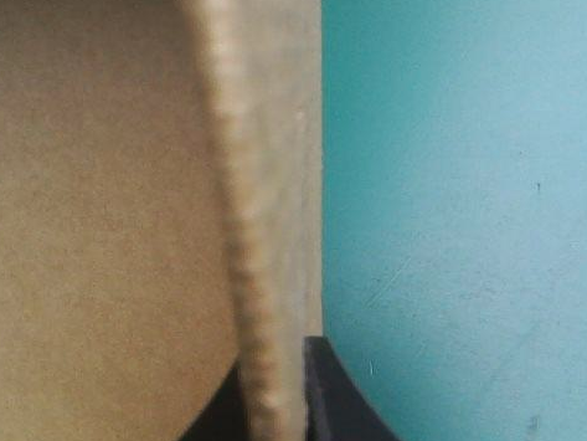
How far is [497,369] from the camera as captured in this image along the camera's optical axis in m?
0.36

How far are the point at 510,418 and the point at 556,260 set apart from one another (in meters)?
0.10

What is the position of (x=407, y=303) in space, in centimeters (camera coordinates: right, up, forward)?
(7.3, -5.3, 39.2)

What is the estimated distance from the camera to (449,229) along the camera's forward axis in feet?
1.31

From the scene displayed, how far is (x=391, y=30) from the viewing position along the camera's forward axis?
46.4 centimetres

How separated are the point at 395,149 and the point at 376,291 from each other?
102 mm

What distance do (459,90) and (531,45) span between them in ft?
0.18

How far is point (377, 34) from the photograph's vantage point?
46.7cm

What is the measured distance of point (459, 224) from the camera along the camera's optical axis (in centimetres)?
40.0

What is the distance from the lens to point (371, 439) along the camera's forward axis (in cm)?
8.4

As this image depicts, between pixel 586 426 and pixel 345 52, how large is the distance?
297mm

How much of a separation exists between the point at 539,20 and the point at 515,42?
2.3 centimetres

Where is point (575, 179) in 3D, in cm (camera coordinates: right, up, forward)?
(17.6, 2.6, 39.0)

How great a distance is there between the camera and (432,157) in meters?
0.42

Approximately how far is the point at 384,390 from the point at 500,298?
9.0 centimetres

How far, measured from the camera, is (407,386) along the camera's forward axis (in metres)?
0.38

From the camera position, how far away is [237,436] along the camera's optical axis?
0.272 ft

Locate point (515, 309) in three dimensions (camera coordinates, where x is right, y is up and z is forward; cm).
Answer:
(13.3, -5.4, 37.3)
